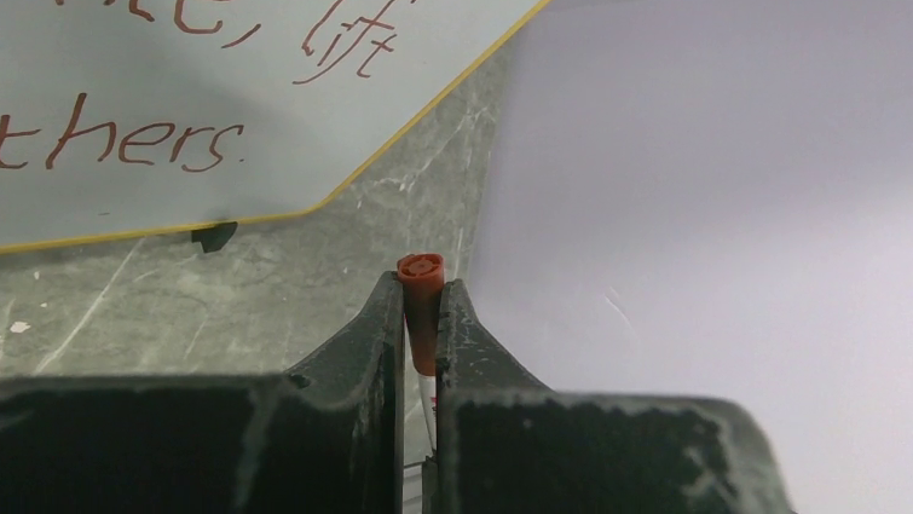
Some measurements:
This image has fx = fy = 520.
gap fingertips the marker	0.019 m
